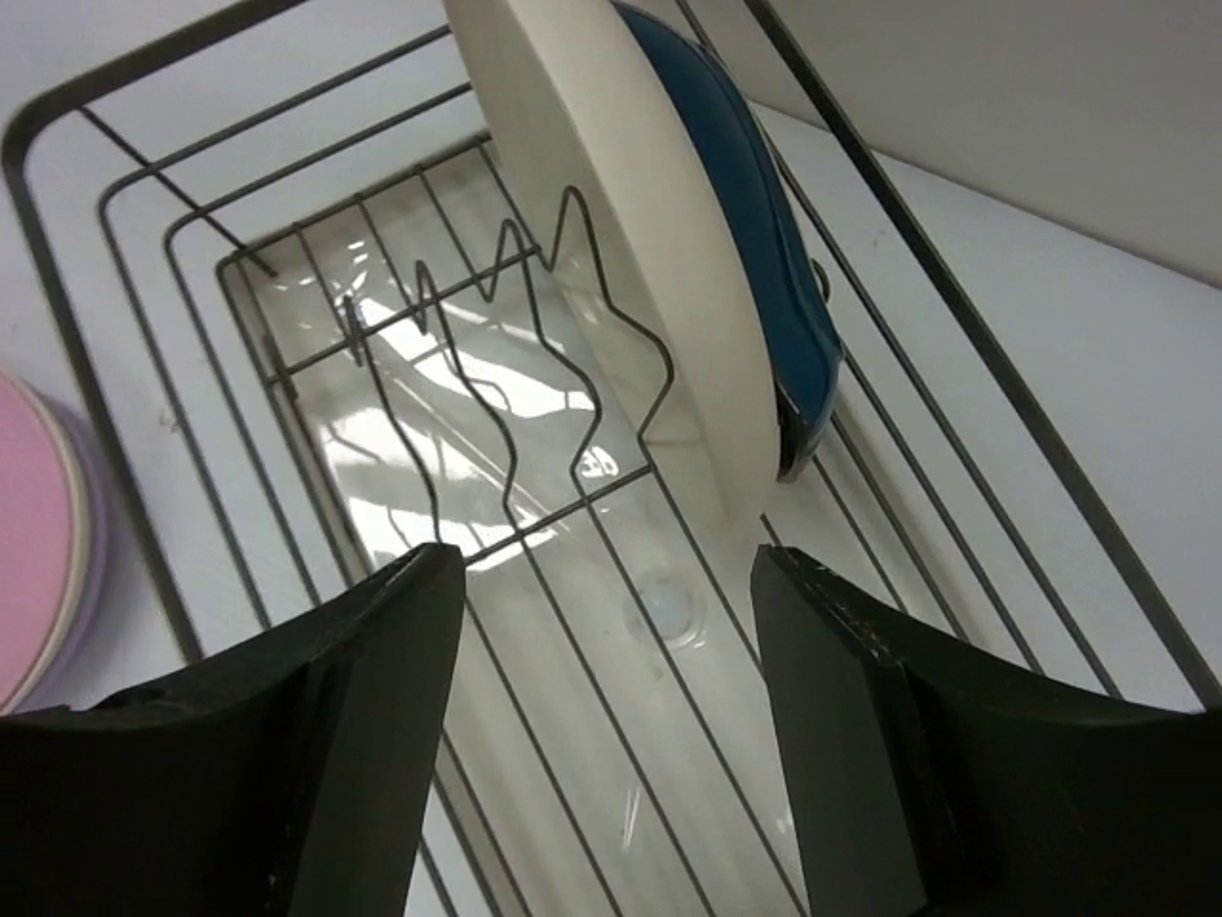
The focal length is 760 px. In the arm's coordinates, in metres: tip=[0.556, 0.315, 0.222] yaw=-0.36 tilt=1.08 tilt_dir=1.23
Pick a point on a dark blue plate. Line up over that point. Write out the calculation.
Dark blue plate: at (755, 211)
Where the gripper would land: (624, 598)
Offset right in the image: about 0.039 m
Offset up in the image: about 0.096 m
Image right, in the arm's axes = (cos(yaw), sin(yaw)) = (cos(-0.36), sin(-0.36)) = (0.936, -0.352)
Image up, in the arm's axes = (-sin(yaw), cos(yaw)) = (0.352, 0.936)
Move = offset right * image right + offset up * image up = 0.039 * (0.936, -0.352) + 0.096 * (0.352, 0.936) = (0.070, 0.076) m
New position = tip + move = (0.556, 0.315) + (0.070, 0.076) = (0.626, 0.391) m
Distance to move = sqrt(0.070^2 + 0.076^2) = 0.103 m
Lined up before the move (within 0.02 m)? 0.103 >= 0.02, so no
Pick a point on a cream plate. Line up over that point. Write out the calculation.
Cream plate: at (631, 230)
Where the gripper would land: (624, 598)
Offset right in the image: about 0.005 m
Offset up in the image: about 0.060 m
Image right, in the arm's axes = (cos(yaw), sin(yaw)) = (cos(-0.36), sin(-0.36)) = (0.936, -0.352)
Image up, in the arm's axes = (-sin(yaw), cos(yaw)) = (0.352, 0.936)
Move = offset right * image right + offset up * image up = 0.005 * (0.936, -0.352) + 0.060 * (0.352, 0.936) = (0.026, 0.054) m
New position = tip + move = (0.556, 0.315) + (0.026, 0.054) = (0.582, 0.369) m
Distance to move = sqrt(0.026^2 + 0.054^2) = 0.060 m
Lined up before the move (within 0.02 m)? 0.060 >= 0.02, so no
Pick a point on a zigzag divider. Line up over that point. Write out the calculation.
Zigzag divider: at (453, 344)
Where the gripper would land: (624, 598)
Offset right in the image: about -0.081 m
Offset up in the image: about 0.120 m
Image right, in the arm's axes = (cos(yaw), sin(yaw)) = (cos(-0.36), sin(-0.36)) = (0.936, -0.352)
Image up, in the arm's axes = (-sin(yaw), cos(yaw)) = (0.352, 0.936)
Move = offset right * image right + offset up * image up = -0.081 * (0.936, -0.352) + 0.120 * (0.352, 0.936) = (-0.034, 0.141) m
New position = tip + move = (0.556, 0.315) + (-0.034, 0.141) = (0.522, 0.456) m
Distance to move = sqrt((-0.034)^2 + 0.141^2) = 0.145 m
Lined up before the move (within 0.02 m)? 0.145 >= 0.02, so no
